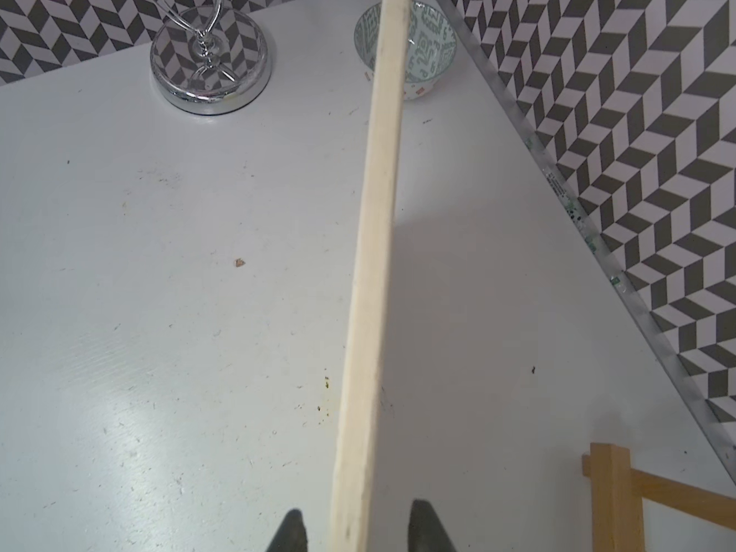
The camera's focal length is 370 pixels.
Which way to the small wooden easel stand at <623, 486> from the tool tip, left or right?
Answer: right
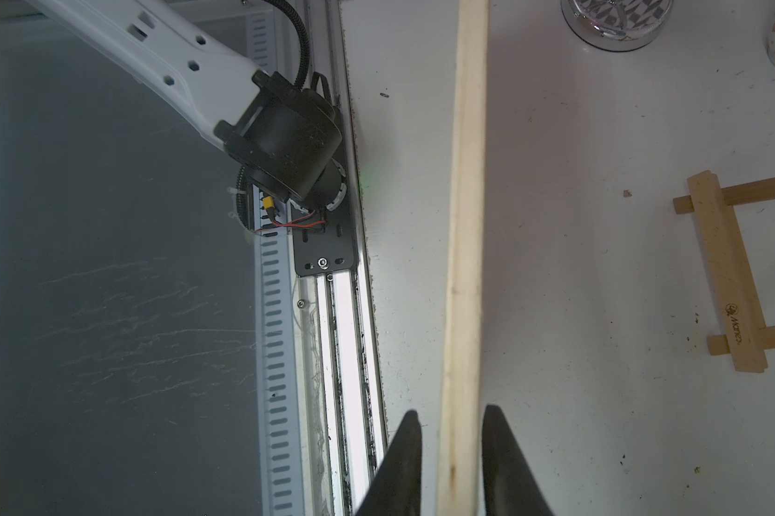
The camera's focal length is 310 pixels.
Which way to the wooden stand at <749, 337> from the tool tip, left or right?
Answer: right
